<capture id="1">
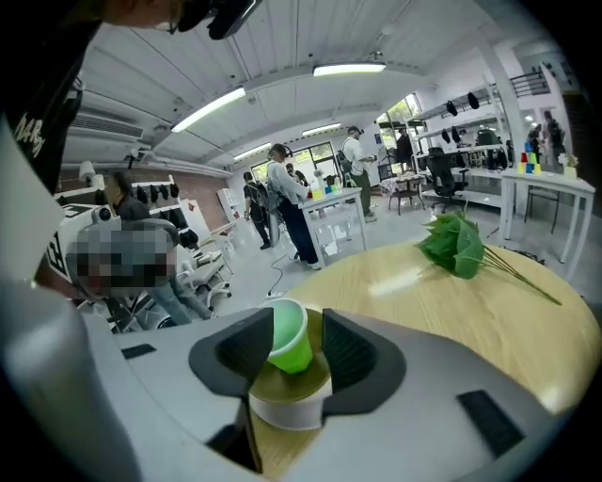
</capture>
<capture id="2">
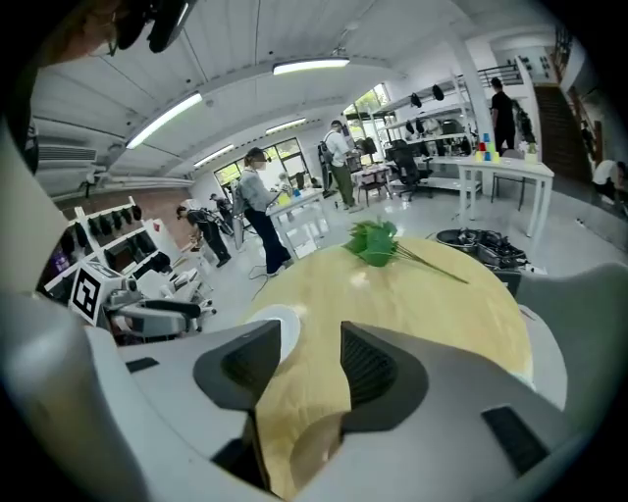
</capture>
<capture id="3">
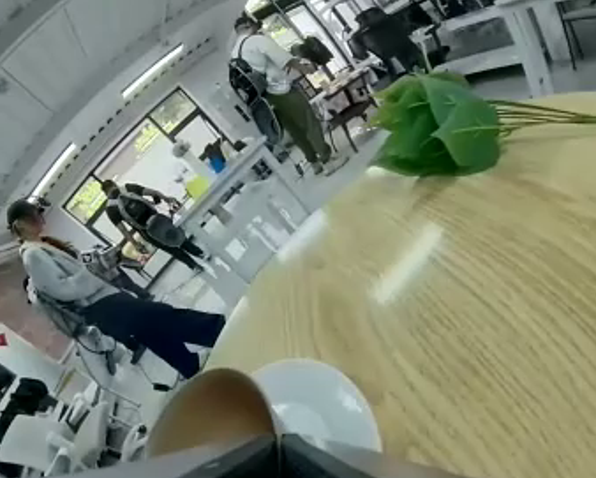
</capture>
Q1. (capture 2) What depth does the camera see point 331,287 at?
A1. Roughly 0.35 metres.

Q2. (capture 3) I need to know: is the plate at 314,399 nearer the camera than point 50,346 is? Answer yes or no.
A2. Yes.

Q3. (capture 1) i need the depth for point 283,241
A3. Roughly 3.04 metres.

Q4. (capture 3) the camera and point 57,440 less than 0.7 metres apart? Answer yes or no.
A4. No.

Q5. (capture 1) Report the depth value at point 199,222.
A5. Roughly 2.42 metres.

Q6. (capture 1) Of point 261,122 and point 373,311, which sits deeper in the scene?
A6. Point 261,122.

